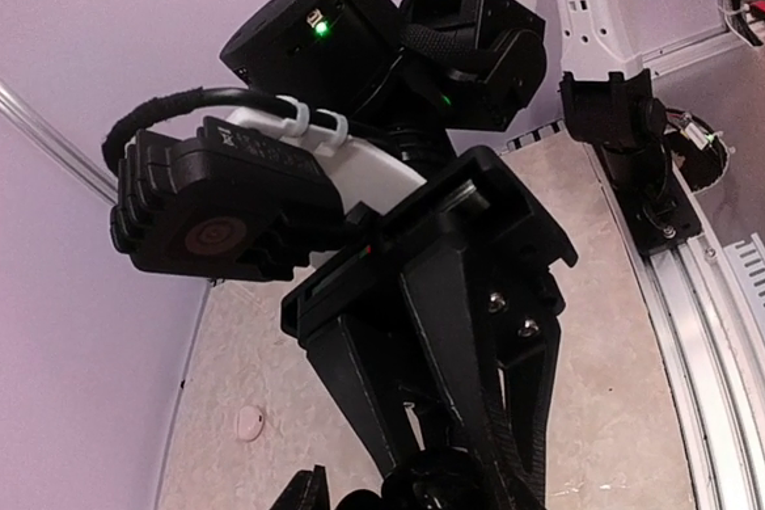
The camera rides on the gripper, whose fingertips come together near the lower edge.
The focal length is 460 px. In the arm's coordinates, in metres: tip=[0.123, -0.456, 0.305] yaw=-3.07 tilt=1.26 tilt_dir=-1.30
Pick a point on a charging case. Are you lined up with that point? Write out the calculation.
Charging case: at (439, 501)
Spot straight below the gripper: (418, 493)
Gap right in the picture: about 0.004 m
Gap up in the picture: about -0.002 m
Picture right, in the arm's axes = (cos(yaw), sin(yaw)) = (cos(-3.07), sin(-3.07)) = (-0.997, -0.072)
Picture up, in the arm's axes = (-sin(yaw), cos(yaw)) = (0.072, -0.997)
Move = gap right * picture right + gap up * picture up = 0.004 * (-0.997, -0.072) + (-0.002) * (0.072, -0.997) = (-0.004, 0.002) m
Goal = tip + move = (0.123, -0.456) + (-0.004, 0.002) = (0.119, -0.454) m
Length of the move = sqrt((-0.004)^2 + 0.002^2) = 0.004 m
Lined up (within 0.02 m)? 0.004 < 0.02, so yes
